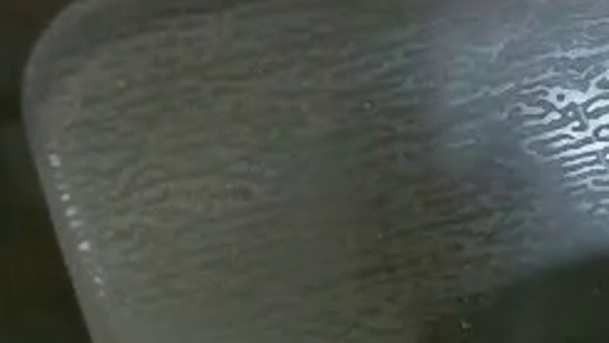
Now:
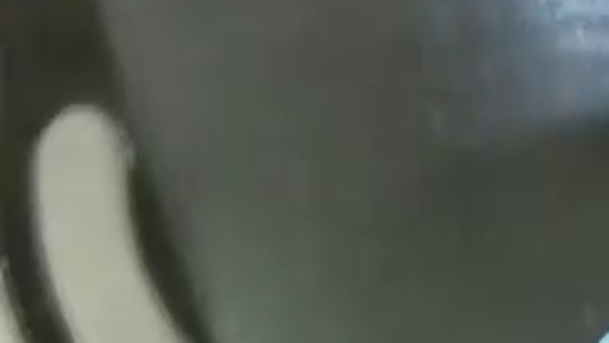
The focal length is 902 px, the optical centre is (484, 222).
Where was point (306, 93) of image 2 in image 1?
out of view
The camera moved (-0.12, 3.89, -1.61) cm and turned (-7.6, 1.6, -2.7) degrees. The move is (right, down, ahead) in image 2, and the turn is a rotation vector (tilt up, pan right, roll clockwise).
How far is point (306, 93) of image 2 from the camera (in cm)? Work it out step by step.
In image 1: out of view, so can't triangulate
Depth by eye ≈ 19.5 cm
